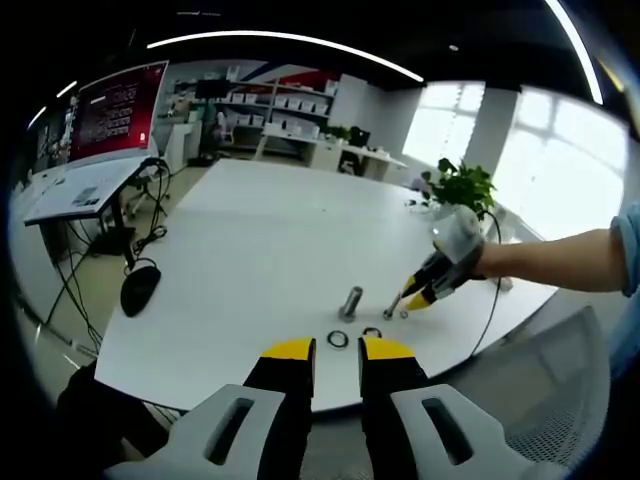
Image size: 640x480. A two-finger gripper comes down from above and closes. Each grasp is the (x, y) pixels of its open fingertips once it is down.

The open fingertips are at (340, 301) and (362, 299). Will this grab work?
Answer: Yes

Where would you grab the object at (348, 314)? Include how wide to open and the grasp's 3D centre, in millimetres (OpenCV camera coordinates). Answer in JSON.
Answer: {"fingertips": [[341, 297], [362, 307]], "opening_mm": 40, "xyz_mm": [33, 100, 346]}

